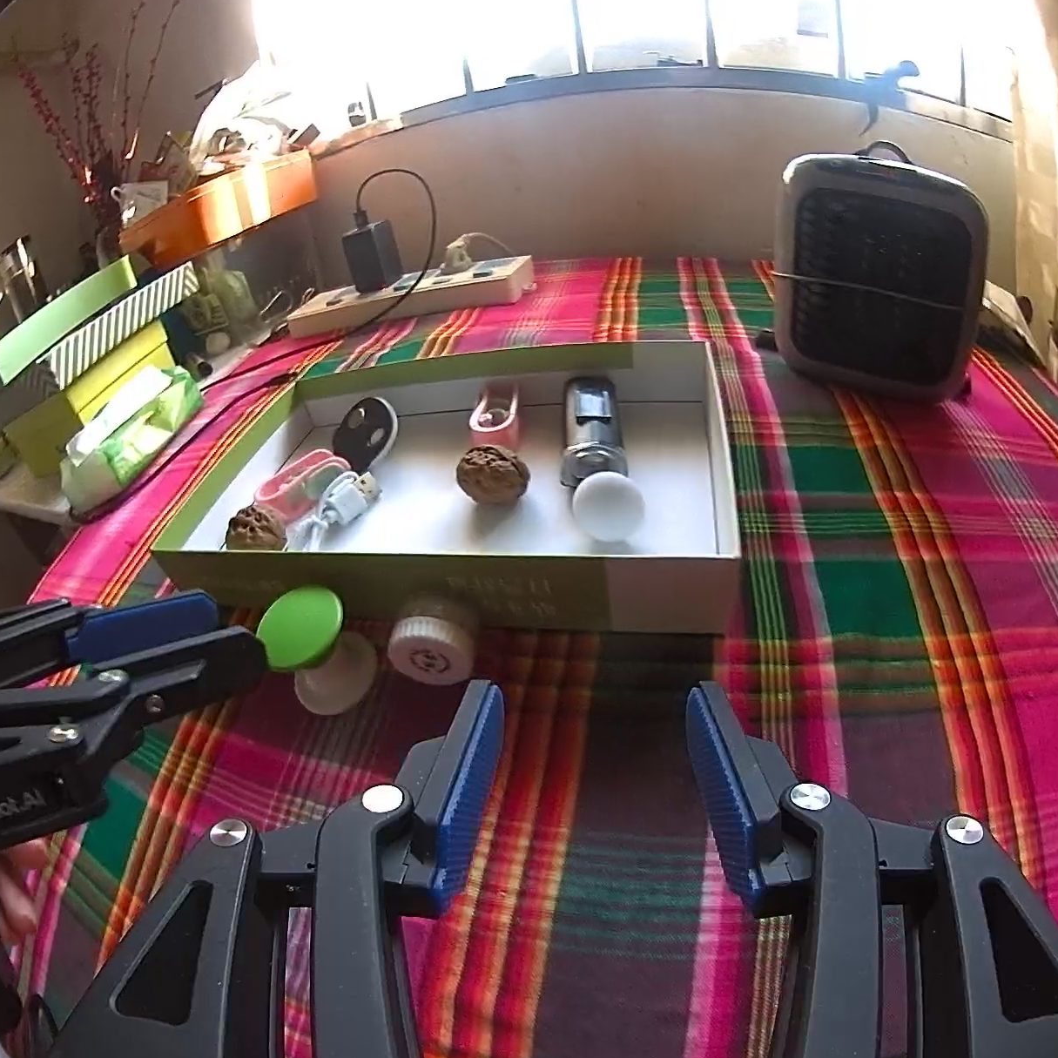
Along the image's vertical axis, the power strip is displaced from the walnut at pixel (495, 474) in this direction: up.
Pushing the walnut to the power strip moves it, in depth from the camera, farther
